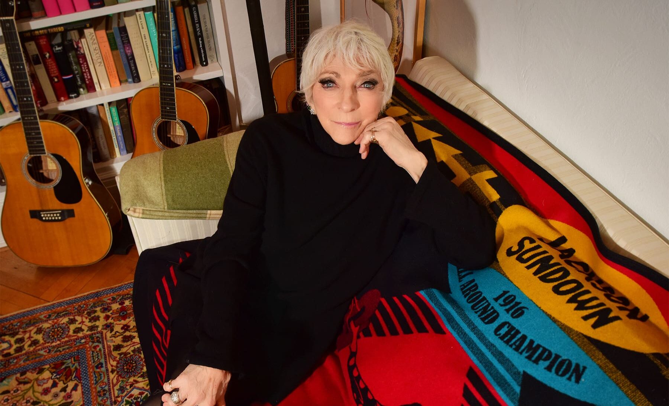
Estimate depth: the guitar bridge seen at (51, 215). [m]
About 2.08 m
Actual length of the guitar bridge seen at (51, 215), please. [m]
About 0.15 m
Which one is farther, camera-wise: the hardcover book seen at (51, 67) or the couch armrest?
The hardcover book
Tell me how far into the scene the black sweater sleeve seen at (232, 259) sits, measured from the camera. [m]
About 1.37 m
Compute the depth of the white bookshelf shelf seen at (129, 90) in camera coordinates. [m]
About 2.24 m
